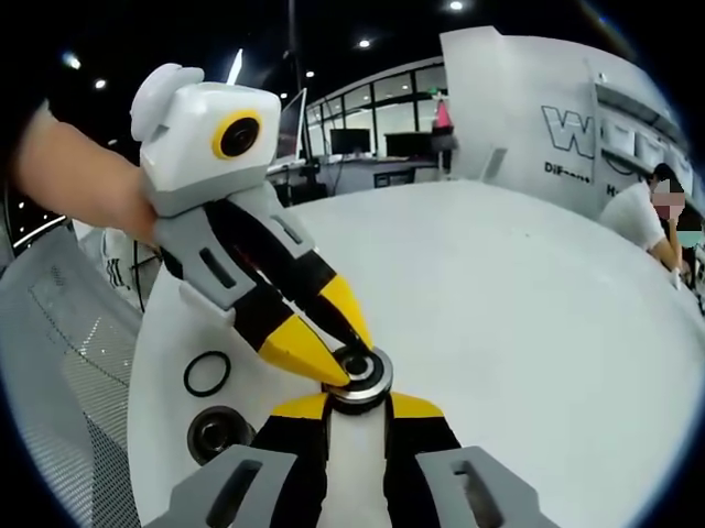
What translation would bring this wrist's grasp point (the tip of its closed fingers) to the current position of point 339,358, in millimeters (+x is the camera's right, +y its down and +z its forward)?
(-13, -16, 5)

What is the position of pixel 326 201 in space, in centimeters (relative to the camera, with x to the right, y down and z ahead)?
(-7.5, -20.3, 58.4)

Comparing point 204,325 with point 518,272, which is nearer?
point 204,325

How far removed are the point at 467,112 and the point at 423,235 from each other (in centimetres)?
236.2

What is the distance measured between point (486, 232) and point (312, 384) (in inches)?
14.48

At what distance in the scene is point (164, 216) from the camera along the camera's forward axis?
7.6 cm

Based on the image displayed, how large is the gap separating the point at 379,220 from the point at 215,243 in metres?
0.35

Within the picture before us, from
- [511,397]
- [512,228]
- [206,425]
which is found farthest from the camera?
[512,228]

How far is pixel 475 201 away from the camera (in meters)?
0.55

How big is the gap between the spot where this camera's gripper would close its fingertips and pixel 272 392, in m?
0.06

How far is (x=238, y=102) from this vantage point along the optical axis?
61 millimetres

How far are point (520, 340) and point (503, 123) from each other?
2437 mm

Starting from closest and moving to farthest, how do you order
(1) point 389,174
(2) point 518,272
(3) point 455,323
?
(3) point 455,323 < (2) point 518,272 < (1) point 389,174

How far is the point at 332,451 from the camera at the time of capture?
0.327 ft

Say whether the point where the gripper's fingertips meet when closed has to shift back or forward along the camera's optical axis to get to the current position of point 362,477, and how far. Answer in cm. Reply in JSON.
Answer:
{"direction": "back", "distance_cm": 4.0}

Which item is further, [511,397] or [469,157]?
[469,157]

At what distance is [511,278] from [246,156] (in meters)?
0.28

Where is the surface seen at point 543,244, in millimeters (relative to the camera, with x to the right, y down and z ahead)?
(339, -62, 315)

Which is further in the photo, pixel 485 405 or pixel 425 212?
pixel 425 212

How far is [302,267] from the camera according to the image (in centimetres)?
12.5

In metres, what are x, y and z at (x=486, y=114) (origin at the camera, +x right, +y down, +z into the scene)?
(1.287, -1.615, 1.591)

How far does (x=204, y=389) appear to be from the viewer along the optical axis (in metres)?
0.13

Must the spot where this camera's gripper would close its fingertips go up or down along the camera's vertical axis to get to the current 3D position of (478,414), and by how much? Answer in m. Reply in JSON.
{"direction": "down", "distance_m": 0.020}

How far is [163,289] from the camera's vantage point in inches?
10.03

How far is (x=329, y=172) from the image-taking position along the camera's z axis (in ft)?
7.50

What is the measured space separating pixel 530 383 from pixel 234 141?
0.22 m

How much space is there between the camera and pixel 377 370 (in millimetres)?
123
